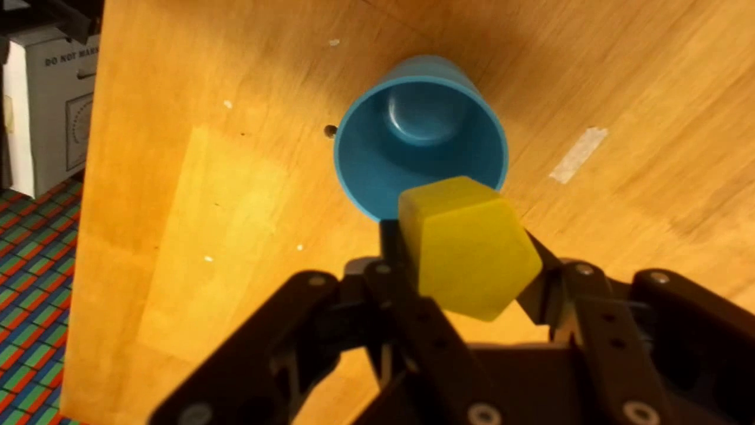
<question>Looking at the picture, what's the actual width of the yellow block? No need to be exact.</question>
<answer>Roughly 4 cm</answer>
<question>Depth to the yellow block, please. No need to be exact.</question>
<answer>Roughly 13 cm</answer>
